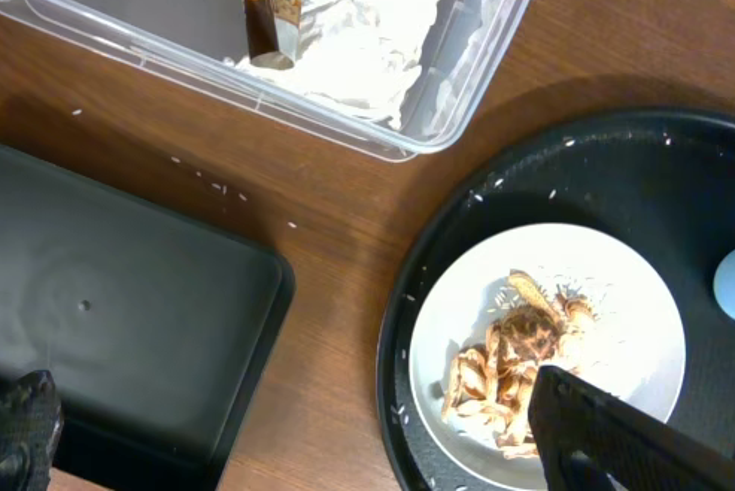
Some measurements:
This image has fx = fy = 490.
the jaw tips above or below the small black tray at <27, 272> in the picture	Below.
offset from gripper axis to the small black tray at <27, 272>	Left: 19.6 centimetres; down: 11.3 centimetres.
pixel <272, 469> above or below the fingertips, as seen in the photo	Below.
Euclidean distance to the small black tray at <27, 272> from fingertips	31.9 centimetres.
